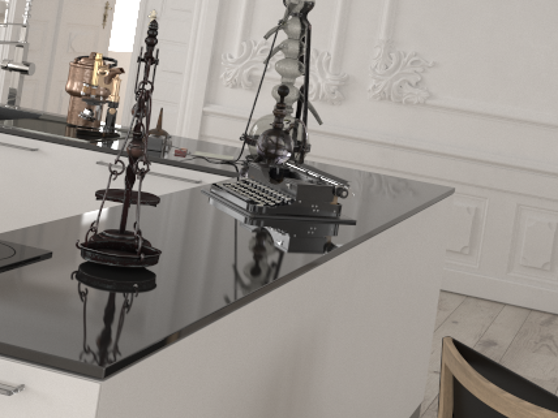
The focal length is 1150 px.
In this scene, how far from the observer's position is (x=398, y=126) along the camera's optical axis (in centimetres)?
662

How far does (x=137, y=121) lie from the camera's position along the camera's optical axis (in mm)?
2479

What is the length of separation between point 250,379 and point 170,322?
42 cm

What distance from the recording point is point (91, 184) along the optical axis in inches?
158

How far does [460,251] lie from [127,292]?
4.60 meters

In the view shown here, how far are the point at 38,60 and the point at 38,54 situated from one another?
0.04 metres

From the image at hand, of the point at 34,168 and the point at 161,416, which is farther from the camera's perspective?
the point at 34,168

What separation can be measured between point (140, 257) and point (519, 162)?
4409mm

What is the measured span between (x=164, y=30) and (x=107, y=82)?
331 centimetres

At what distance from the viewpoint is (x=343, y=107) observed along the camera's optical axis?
6718 millimetres

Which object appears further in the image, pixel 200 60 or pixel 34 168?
pixel 200 60

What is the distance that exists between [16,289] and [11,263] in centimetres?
16

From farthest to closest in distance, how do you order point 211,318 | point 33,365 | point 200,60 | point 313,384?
point 200,60, point 313,384, point 211,318, point 33,365

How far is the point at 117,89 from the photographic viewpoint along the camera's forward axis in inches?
168

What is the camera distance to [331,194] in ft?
10.4

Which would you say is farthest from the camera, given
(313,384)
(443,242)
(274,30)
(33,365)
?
(443,242)

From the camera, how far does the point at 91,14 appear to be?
27.0 ft

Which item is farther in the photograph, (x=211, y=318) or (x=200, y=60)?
(x=200, y=60)

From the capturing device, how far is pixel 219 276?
2.37 meters

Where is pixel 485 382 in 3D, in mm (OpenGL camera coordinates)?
(419, -347, -2392)

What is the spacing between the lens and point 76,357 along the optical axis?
1.76 m

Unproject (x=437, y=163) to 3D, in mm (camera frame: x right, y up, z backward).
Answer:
(897, 254, -6547)

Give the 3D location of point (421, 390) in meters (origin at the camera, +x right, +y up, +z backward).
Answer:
(0.52, -0.64, -4.28)
